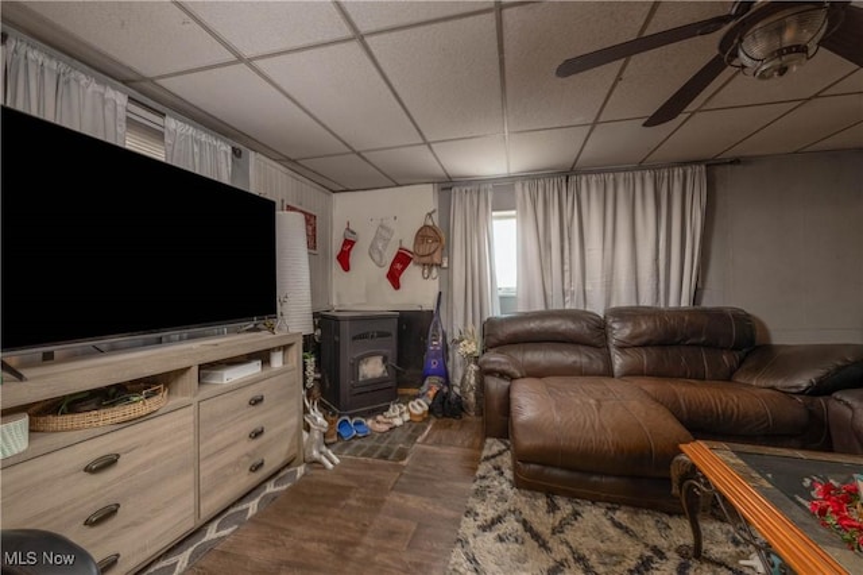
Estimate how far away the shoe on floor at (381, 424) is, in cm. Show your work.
Endpoints: (366, 424), (393, 424)
Physical size ≈ 22.3 cm
Size in pixels = 393 - 366 = 27 px
Focal length ≈ 320 px
Distance = focal length × physical size / size in pixels = 320 × 22.3 / 27 = 264.3 cm
